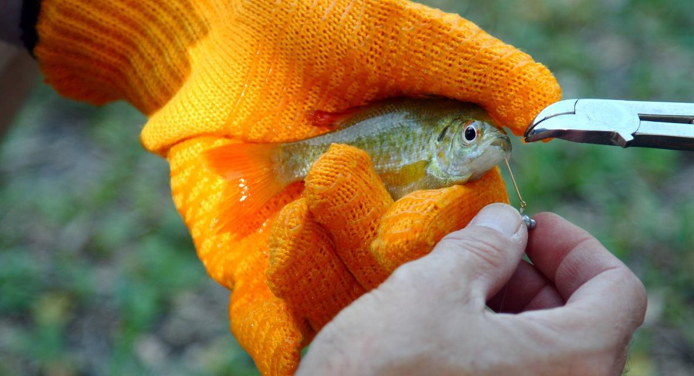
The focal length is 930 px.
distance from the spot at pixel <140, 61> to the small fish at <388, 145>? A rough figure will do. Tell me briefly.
13 centimetres or so.

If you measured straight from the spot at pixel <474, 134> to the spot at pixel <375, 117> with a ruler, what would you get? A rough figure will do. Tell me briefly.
That's roughly 4 centimetres.

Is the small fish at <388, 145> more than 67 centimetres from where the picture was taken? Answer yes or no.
no

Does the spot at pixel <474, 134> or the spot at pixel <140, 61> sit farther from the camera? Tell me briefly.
It would be the spot at pixel <140, 61>.

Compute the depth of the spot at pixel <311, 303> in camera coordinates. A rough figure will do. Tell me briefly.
I'd estimate 32 centimetres.

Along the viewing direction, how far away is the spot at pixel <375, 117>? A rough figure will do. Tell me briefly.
That's 33 centimetres.

